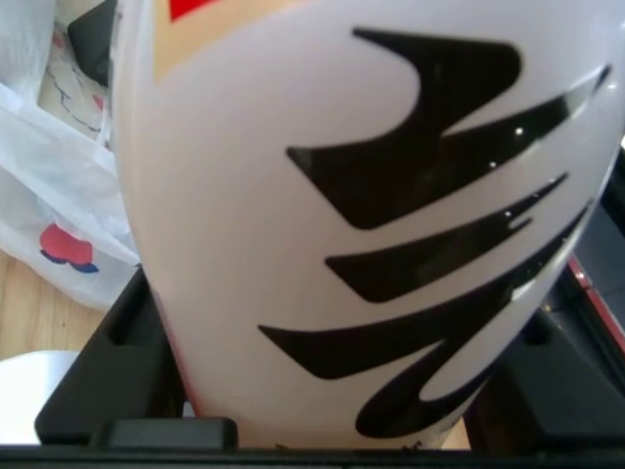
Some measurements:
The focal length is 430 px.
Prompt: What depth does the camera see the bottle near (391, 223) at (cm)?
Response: 5 centimetres, roughly.

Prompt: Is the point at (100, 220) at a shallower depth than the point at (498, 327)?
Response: no

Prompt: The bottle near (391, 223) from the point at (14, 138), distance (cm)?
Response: Best guess: 18 centimetres.

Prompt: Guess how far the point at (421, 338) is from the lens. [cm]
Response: 6 centimetres from the camera.

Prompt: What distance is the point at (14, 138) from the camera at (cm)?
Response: 17 centimetres from the camera.

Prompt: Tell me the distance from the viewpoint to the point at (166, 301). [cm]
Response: Around 7 centimetres.

